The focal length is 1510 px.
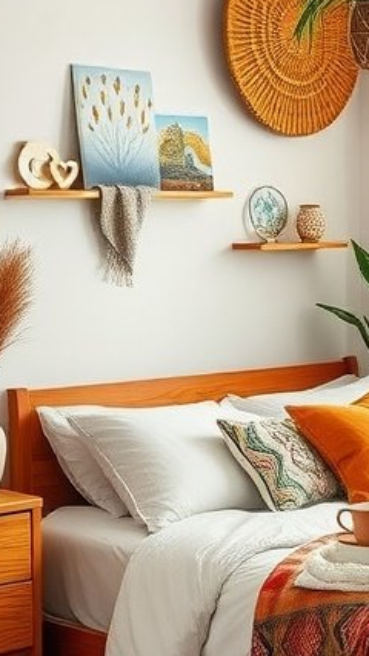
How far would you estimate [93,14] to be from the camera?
14.6ft

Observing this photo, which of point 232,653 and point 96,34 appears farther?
point 96,34

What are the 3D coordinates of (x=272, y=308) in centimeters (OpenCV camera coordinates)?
(29, -6, 500)

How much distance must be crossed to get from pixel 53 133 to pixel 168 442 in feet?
3.22

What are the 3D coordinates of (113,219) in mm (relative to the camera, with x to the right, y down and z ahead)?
(-208, -317, 4431)

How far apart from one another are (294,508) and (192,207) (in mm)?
1160

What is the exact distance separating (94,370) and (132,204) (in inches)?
19.7

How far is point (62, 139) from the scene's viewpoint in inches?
172

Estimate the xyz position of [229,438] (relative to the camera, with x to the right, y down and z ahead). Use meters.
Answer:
(0.12, 0.30, 4.09)

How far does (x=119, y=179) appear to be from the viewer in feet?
14.6

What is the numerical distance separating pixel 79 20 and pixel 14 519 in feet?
4.90

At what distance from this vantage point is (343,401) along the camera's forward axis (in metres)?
4.59

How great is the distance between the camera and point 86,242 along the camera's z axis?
444 cm

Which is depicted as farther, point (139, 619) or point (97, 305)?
point (97, 305)

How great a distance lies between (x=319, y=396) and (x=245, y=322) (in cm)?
42

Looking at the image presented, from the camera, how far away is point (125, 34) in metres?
4.52

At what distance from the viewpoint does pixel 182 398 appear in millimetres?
4624

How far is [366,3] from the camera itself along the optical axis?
155 inches

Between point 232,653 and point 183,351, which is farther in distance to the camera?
point 183,351

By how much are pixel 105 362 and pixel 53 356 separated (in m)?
0.19

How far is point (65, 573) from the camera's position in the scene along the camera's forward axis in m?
3.97
